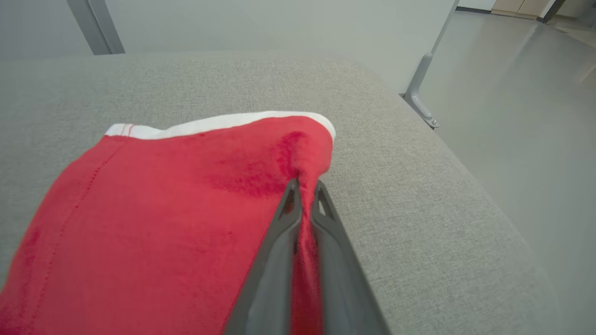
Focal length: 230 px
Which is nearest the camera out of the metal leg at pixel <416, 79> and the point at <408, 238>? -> point at <408, 238>
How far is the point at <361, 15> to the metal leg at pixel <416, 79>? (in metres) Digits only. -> 0.361
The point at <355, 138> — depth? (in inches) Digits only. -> 9.6
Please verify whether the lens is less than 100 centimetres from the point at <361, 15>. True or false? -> true
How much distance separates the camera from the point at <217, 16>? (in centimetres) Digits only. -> 57.2
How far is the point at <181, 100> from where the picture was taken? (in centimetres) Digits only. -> 24.8
